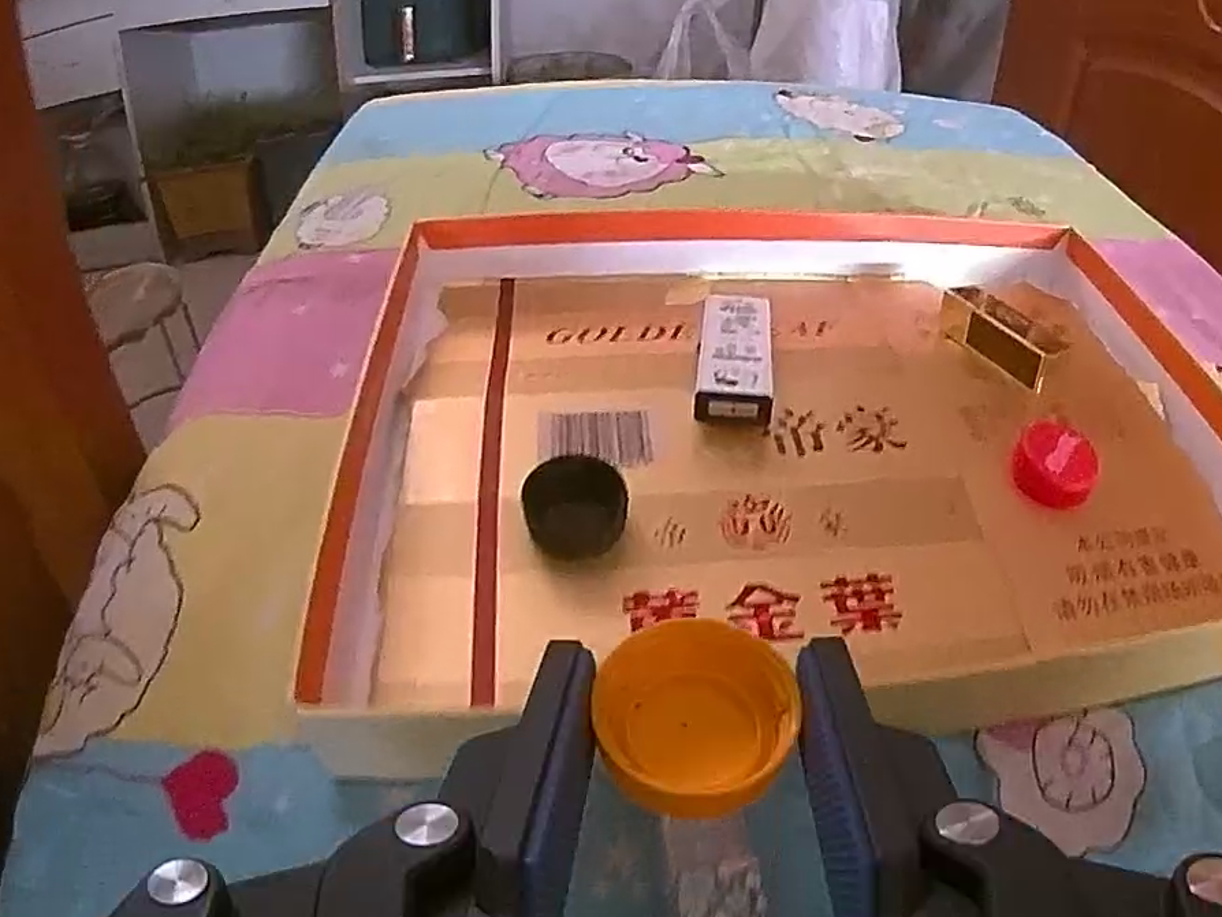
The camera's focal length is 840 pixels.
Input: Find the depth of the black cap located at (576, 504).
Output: 230mm.
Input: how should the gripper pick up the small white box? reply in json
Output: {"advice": "close the jaws gently on its two long sides near the middle, and don't squeeze hard enough to crush it"}
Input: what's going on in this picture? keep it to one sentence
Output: a gripper holds an orange cup-shaped item in front of a shallow cardboard tray with a few small things in it, on a table with a colourful cartoon cloth.
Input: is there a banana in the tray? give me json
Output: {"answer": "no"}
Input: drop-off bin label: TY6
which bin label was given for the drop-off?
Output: the drop-off bin label is TY6.
